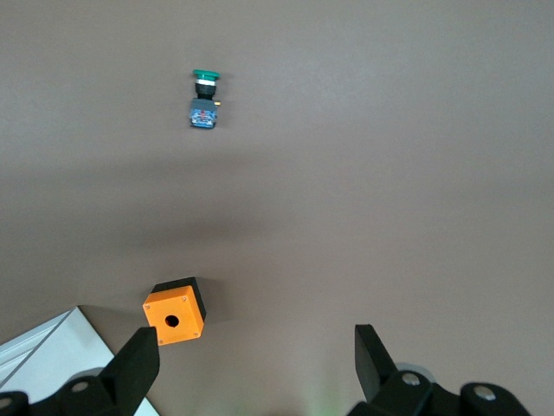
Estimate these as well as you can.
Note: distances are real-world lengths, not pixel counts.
| straight-line distance pixel (278, 105) to pixel (321, 244) | 0.24 metres |
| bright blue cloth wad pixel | Not in the image |
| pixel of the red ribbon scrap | Not visible |
